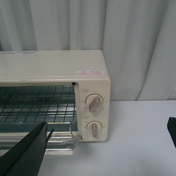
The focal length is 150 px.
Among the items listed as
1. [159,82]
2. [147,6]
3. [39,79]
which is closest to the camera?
[39,79]

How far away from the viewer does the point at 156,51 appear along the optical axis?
16.79 inches

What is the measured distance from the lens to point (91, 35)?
42.9cm

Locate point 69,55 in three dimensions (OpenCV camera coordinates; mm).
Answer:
(-50, -89, 403)

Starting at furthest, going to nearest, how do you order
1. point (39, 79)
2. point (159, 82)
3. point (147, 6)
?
point (159, 82) > point (147, 6) > point (39, 79)

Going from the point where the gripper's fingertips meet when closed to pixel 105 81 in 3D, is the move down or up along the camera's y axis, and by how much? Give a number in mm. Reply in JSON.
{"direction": "up", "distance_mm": 37}

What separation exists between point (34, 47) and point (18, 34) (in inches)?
2.26

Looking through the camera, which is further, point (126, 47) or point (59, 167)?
point (126, 47)

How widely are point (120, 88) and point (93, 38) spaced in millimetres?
202

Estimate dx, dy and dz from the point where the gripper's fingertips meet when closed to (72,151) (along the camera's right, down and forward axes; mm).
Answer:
(-33, 68, 111)

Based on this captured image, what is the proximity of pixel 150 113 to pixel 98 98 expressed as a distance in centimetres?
29.5

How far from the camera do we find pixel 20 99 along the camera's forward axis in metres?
0.482

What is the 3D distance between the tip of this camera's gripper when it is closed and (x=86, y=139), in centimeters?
28.3

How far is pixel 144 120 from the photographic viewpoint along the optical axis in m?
0.473

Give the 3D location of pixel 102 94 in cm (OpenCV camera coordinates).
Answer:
(3.0, 1.3, 29.2)

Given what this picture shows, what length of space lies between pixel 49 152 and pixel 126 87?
0.379 meters

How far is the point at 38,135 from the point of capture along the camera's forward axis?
8.4cm

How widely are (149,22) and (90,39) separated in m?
0.172

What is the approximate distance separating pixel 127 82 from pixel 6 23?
40.8cm

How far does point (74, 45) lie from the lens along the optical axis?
44.2 cm

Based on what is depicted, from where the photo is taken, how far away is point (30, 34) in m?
0.442

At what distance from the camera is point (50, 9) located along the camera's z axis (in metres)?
0.386

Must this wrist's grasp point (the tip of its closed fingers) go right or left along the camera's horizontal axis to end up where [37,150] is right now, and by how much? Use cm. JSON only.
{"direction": "left", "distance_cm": 3.9}

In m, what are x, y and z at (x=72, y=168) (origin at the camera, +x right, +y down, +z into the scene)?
(-0.036, 0.188, 0.337)

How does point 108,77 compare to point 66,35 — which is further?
point 66,35

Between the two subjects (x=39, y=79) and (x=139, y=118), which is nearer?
(x=39, y=79)

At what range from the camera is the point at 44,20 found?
40.1 centimetres
